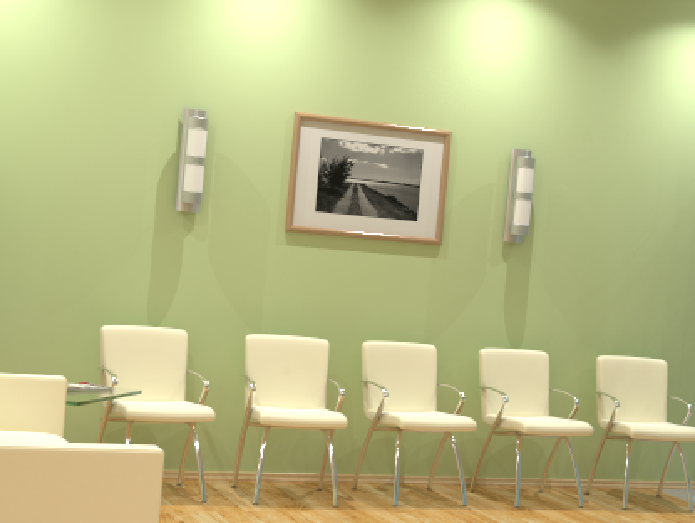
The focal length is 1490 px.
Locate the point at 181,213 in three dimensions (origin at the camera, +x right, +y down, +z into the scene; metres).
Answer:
(-0.94, -0.27, 8.58)

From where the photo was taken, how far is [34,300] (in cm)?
833

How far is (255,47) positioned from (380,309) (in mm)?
1713

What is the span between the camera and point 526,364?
9.16 m

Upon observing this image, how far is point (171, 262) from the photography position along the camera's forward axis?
28.1 feet

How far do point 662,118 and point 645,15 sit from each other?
0.66 meters

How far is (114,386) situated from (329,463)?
1597 millimetres

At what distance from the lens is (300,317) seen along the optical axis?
884 cm

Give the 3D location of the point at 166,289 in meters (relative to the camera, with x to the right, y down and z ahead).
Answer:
(-1.02, 0.16, 8.56)

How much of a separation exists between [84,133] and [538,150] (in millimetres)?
2801

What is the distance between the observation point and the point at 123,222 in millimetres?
8467

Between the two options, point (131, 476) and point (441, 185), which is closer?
point (131, 476)

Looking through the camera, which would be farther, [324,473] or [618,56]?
[618,56]

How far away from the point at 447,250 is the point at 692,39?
7.23 ft

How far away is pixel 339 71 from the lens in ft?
29.0

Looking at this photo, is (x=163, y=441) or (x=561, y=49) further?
(x=561, y=49)

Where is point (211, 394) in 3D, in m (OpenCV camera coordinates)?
(-0.78, 0.78, 8.68)

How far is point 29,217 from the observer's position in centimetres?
830

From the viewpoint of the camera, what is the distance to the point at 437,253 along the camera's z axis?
9108mm

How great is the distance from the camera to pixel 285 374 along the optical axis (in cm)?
857

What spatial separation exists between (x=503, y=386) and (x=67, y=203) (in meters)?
2.80

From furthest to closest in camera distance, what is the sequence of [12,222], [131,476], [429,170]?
[429,170] > [12,222] > [131,476]

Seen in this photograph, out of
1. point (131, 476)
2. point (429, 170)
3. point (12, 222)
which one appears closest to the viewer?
point (131, 476)
